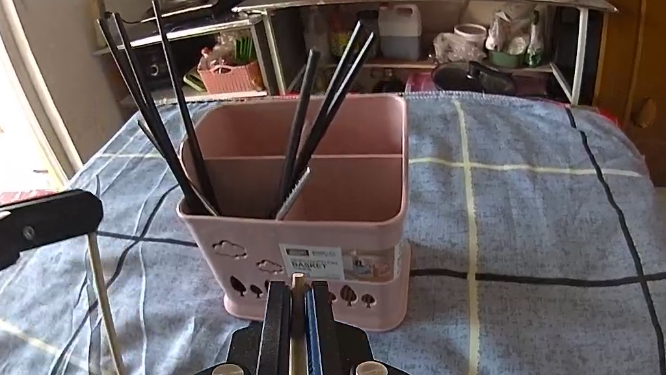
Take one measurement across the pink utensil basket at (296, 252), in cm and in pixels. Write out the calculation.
True size ≈ 14.7 cm
Opposite edges: (180, 217), (406, 212)
Apparent size = √((406 − 180)² + (217 − 212)²) = 226 px
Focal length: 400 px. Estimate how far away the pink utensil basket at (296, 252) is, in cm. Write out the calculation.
Distance from the camera = focal length × true size ÷ apparent size = 400 × 14.7 ÷ 226 = 26.0 cm
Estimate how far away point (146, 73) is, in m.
1.554
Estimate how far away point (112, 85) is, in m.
1.529
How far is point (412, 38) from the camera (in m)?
1.385
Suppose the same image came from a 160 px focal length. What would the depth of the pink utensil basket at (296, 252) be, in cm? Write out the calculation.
Distance from the camera = focal length × true size ÷ apparent size = 160 × 14.7 ÷ 226 = 10.4 cm
